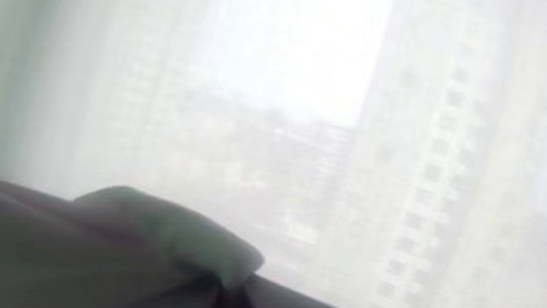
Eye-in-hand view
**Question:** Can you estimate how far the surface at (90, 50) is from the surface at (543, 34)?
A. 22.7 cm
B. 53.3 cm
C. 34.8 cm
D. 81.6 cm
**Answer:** D

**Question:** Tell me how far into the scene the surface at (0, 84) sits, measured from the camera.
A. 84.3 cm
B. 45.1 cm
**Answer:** A

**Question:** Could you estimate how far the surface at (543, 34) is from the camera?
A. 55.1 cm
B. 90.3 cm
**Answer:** A

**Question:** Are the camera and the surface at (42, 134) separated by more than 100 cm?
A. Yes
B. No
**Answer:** B

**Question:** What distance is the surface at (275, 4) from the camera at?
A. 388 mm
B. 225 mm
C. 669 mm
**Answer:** C

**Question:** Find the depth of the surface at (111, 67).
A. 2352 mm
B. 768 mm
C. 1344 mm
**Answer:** B

